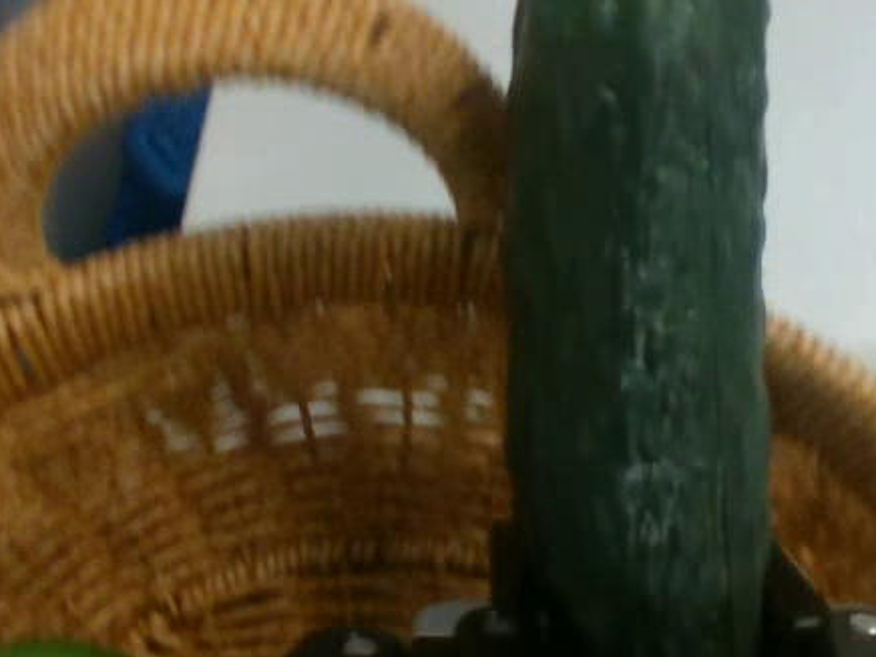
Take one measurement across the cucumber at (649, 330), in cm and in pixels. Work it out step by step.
Real span ~ 3.0 cm
Opposite edges: (511, 330), (764, 330)
Apparent span = 764 - 511 = 253 px
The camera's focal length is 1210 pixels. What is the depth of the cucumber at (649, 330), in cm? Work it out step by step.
Depth = focal length * real span / apparent span = 1210 * 3.0 / 253 = 14.3 cm
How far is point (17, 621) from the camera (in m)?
0.256
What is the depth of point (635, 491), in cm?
13.9
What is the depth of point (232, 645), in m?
0.271
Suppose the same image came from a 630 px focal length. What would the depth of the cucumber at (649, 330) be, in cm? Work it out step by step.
Depth = focal length * real span / apparent span = 630 * 3.0 / 253 = 7.5 cm
